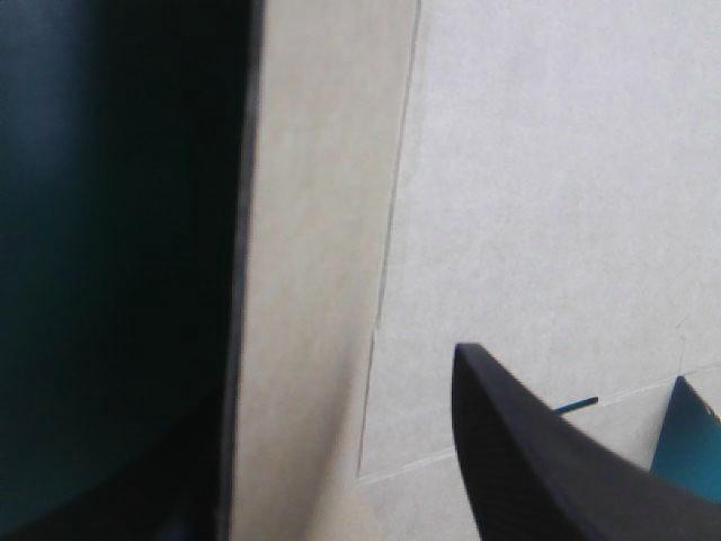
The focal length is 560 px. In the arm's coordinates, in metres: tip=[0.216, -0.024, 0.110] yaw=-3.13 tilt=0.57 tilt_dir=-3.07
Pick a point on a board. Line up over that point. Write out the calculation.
Board: pixel (541, 202)
Where the gripper would land: (282, 321)
Error right in the image ≈ 0.104 m
Error up in the image ≈ 0.016 m
Image right, in the arm's axes = (cos(yaw), sin(yaw)) = (cos(-3.13), sin(-3.13)) = (-1.000, -0.012)
Image up, in the arm's axes = (-sin(yaw), cos(yaw)) = (0.012, -1.000)
Move = error right × image right + error up × image up = 0.104 × (-1.000, -0.012) + 0.016 × (0.012, -1.000) = (-0.104, -0.017) m
Target = tip + move = (0.216, -0.024) + (-0.104, -0.017) = (0.112, -0.041) m
Distance to move = √((-0.104)² + (-0.017)²) = 0.105 m
Lined up to begin with (within 0.02 m)? 0.105 ≥ 0.02, so no
